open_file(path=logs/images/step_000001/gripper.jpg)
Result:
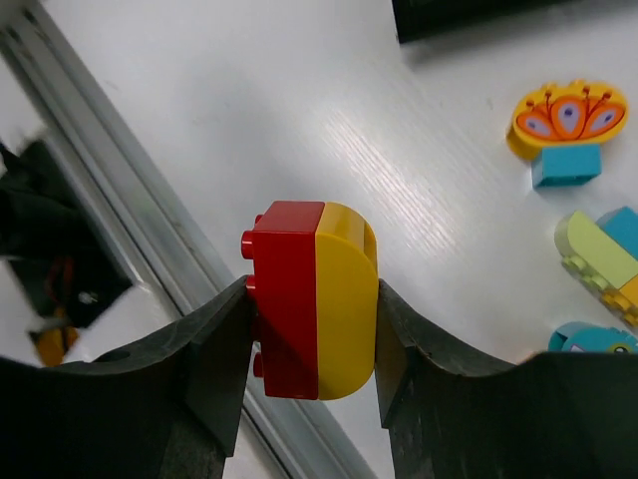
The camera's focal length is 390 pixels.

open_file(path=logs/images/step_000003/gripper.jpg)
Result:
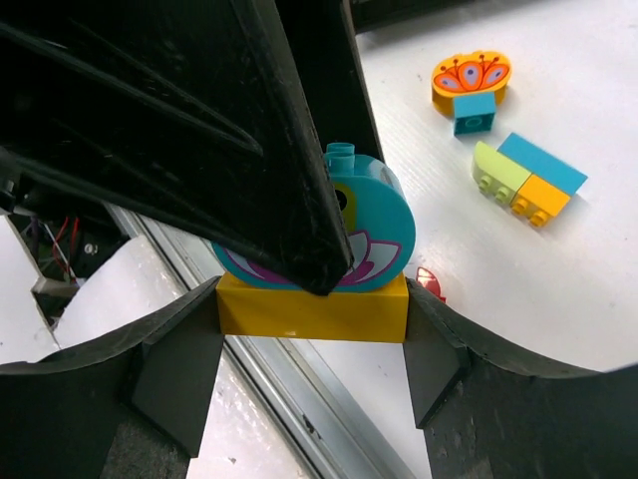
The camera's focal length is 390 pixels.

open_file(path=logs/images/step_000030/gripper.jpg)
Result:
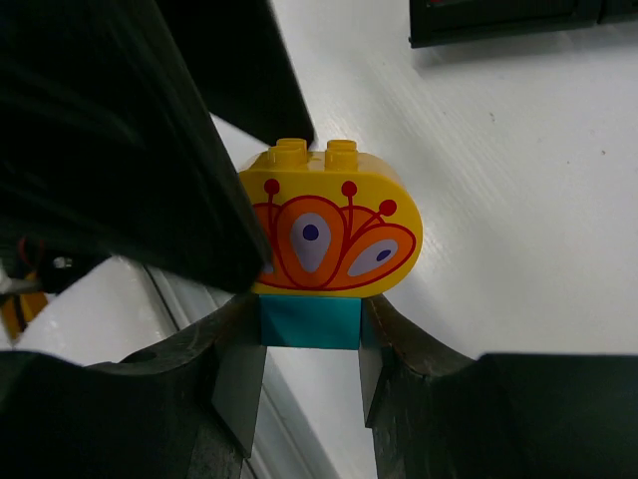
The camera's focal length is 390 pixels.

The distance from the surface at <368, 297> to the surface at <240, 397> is 2 in.
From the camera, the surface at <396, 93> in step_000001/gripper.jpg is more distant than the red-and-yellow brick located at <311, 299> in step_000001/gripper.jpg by 7 in.
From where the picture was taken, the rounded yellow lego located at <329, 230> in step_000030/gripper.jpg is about 4 in away.
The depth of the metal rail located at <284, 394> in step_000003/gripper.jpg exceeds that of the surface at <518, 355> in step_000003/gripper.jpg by 10 in.
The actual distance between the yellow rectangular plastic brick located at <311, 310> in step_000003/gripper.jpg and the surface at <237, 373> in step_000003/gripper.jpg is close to 10 in.
